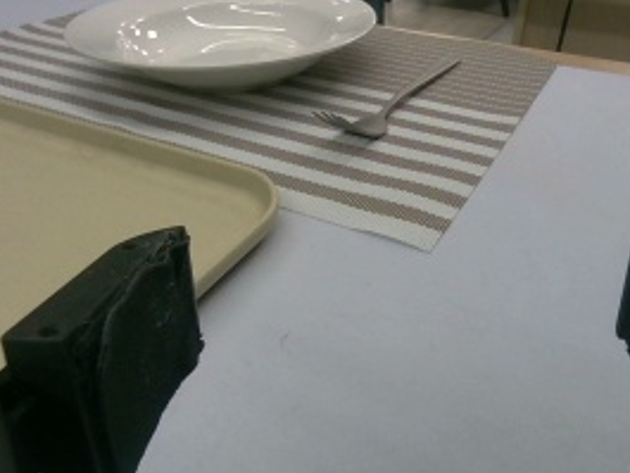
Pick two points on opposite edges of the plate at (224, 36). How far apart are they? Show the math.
Actual size ≈ 19.3 cm
Edges: (65, 35), (360, 35)
Size in the image = 360 - 65 = 295 px
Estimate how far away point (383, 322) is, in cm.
19.0
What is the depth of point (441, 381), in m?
0.17
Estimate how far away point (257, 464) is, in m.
0.15
